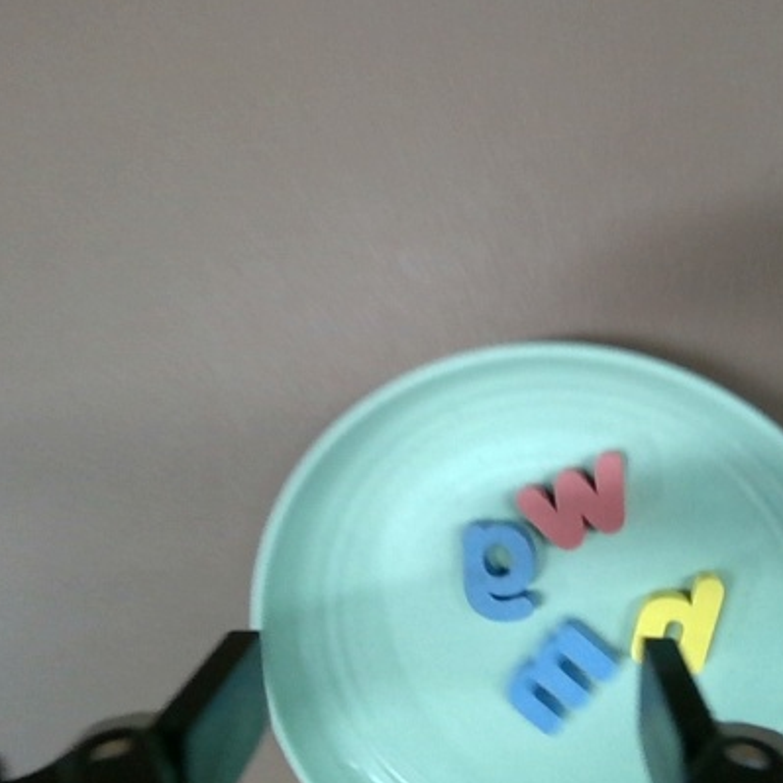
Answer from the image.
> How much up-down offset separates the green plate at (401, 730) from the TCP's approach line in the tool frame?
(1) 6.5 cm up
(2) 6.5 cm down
(2)
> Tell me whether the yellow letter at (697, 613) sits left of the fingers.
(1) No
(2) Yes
(1)
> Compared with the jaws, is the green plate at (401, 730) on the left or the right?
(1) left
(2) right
(1)
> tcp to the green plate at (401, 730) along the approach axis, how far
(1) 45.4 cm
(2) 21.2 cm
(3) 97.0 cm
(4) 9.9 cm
(4)
